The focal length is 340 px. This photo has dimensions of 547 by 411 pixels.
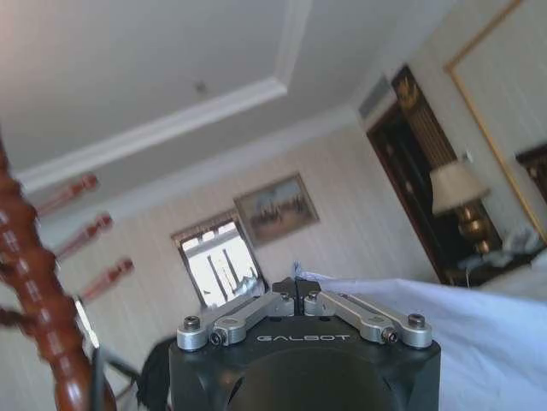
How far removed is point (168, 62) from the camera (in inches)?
84.14

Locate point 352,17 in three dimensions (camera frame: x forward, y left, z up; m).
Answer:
(2.329, -0.539, 1.336)

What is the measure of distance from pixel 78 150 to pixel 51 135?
0.328 meters

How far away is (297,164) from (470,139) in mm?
1840

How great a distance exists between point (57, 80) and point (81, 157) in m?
0.935

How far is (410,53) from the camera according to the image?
2823 mm

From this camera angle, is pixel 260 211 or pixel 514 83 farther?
pixel 260 211

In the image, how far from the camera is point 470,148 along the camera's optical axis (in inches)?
103.76

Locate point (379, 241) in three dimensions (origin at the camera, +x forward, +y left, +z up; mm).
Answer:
(3882, -1198, -371)

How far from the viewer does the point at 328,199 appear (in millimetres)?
3908

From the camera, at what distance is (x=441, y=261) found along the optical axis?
376.4 centimetres

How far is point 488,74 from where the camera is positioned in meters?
2.229

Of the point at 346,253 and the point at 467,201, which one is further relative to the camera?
the point at 346,253

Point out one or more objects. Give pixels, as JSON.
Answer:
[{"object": "turned wooden coat stand", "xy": [38, 282]}]

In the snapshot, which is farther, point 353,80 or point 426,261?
point 426,261

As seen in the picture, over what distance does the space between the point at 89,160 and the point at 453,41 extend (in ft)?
9.474

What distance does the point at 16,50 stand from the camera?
5.183ft

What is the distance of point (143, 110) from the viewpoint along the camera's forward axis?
250.3cm
